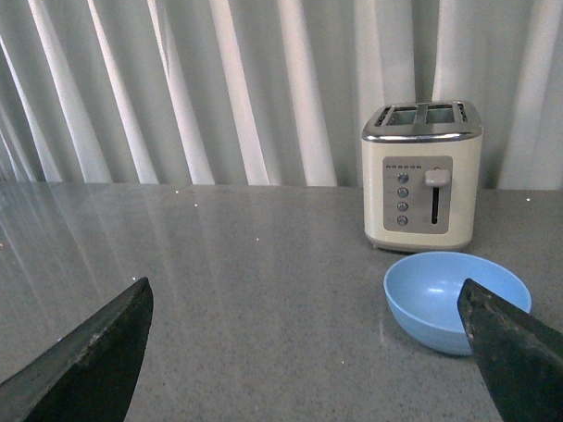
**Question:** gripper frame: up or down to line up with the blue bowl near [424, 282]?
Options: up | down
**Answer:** down

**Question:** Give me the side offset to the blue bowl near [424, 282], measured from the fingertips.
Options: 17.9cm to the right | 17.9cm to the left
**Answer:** 17.9cm to the right

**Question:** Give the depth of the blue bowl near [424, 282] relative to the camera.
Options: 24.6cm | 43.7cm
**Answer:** 43.7cm

